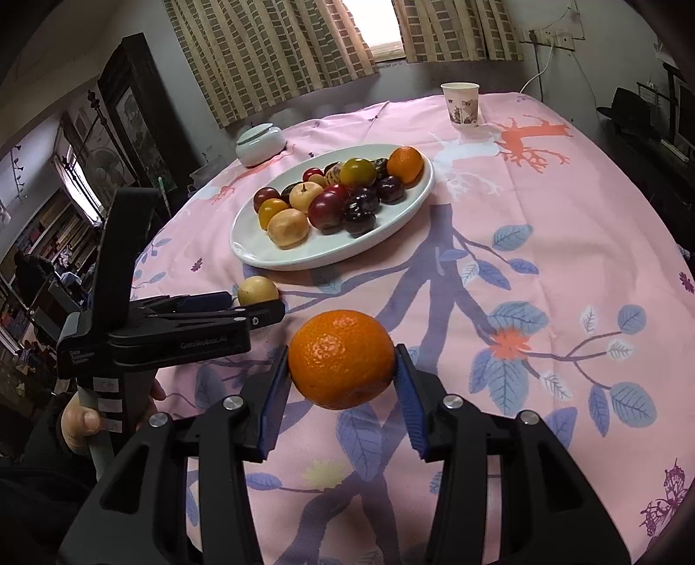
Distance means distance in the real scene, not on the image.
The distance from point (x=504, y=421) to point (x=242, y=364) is 0.194m.
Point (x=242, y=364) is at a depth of 0.203m.
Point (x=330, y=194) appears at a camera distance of 0.267m.
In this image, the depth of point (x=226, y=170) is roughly 0.695m.
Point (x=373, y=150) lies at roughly 0.354m from the camera.
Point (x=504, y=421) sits 0.068m from the camera.
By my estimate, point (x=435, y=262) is 0.212m from the camera.
